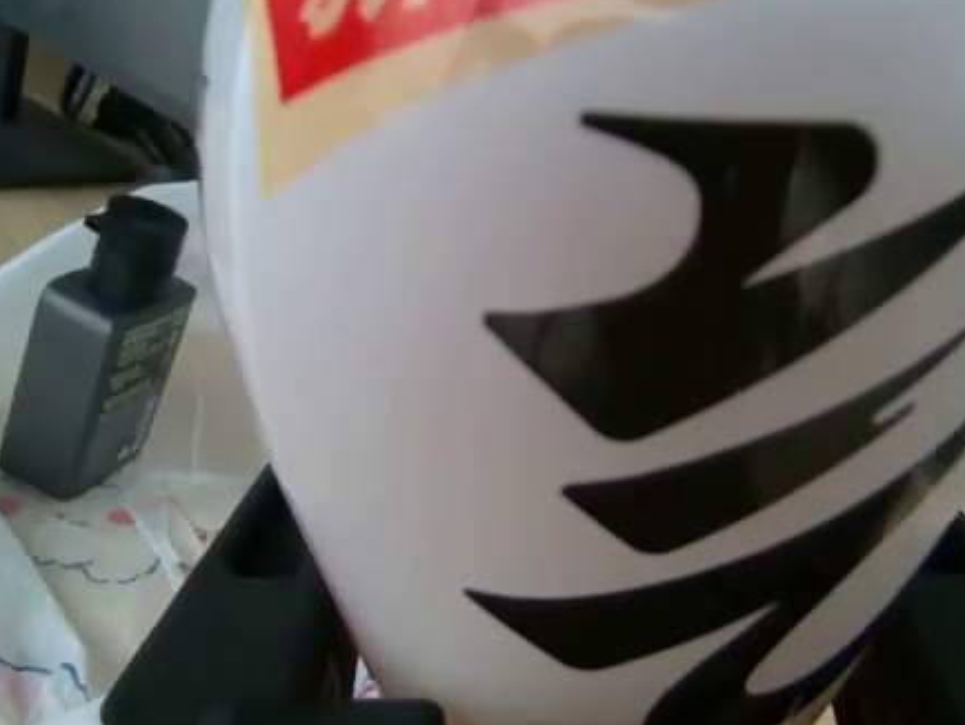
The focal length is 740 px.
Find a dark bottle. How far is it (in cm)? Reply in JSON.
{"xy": [114, 308], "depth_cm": 30.2}
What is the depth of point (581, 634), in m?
0.065
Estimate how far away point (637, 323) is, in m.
0.050
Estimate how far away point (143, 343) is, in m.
0.321
